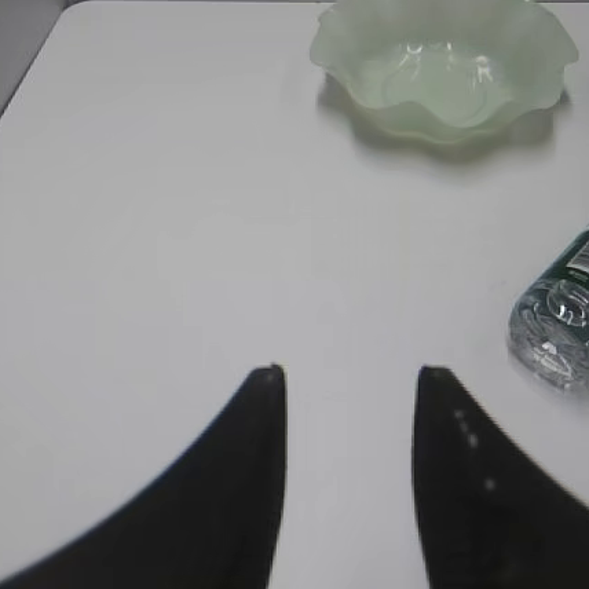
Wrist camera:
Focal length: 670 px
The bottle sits 10.9 inches from the gripper's fingertips.
